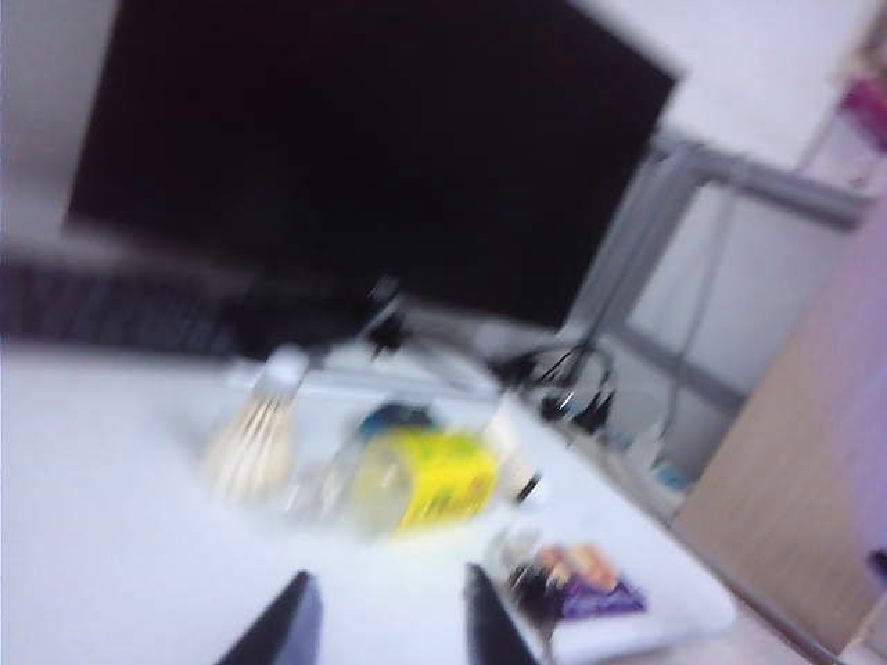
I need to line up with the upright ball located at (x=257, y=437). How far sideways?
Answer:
Left 121 mm
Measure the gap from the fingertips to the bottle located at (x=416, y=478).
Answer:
Roughly 319 mm
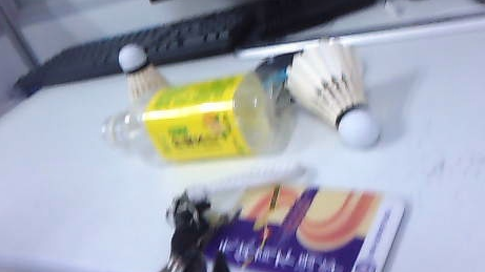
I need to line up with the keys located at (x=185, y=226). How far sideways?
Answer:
Left 38 mm
